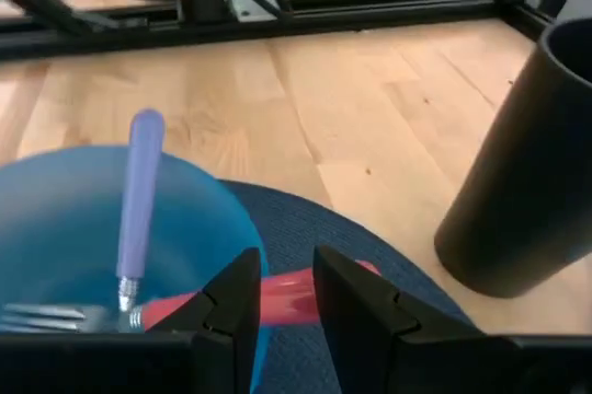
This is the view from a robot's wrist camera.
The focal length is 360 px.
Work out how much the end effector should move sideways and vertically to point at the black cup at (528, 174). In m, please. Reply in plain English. For the TCP to aim directly at the black cup at (528, 174), the required in-plane correction is 0.104 m right and 0.014 m up.
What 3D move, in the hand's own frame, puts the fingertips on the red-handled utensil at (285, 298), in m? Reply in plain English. The displacement from the fingertips to the red-handled utensil at (285, 298) in the end-effector frame is 0.000 m right, 0.013 m down and 0.001 m back.
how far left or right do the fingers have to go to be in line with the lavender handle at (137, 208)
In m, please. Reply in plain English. I need to move sideways to line up with the lavender handle at (137, 208), and the move is 0.065 m left.
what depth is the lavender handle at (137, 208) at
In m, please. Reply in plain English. Along the camera's viewing axis, the lavender handle at (137, 208) is 0.170 m out.
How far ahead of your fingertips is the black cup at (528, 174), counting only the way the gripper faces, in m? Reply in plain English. The gripper's remaining advance to be level with the black cup at (528, 174) is 0.044 m.
